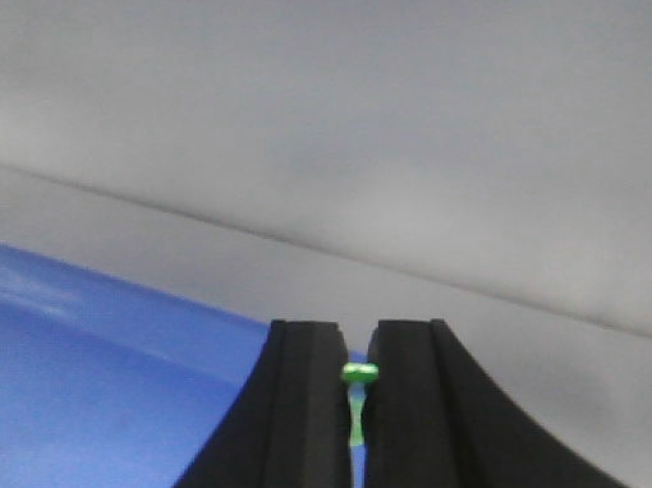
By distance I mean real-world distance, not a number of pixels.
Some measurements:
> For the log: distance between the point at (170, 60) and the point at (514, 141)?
About 12.4in apart.
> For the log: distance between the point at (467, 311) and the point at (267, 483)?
About 16.6in apart.
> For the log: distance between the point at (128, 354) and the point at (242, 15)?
About 11.6in apart.
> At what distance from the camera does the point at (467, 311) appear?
Somewhere near 19.0in.
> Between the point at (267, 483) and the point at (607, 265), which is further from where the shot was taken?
the point at (607, 265)
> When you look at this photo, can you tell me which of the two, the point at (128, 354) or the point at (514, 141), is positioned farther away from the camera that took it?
The point at (514, 141), by depth.
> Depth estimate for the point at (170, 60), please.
Around 22.5in.
